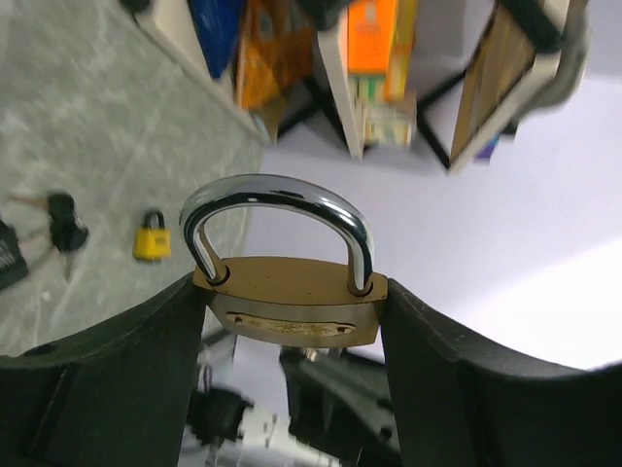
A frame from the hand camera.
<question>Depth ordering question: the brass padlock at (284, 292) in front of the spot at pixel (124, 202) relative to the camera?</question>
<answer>Yep</answer>
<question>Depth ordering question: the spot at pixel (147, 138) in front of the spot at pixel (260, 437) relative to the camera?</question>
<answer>Yep</answer>
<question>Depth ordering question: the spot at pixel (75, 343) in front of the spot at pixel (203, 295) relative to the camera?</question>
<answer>Yep</answer>
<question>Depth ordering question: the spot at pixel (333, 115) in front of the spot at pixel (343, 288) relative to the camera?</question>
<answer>Nope</answer>
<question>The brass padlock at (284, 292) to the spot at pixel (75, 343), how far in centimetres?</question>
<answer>~6.4 centimeters</answer>
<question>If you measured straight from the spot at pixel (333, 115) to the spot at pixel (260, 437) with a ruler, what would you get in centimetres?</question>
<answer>~65.0 centimeters</answer>
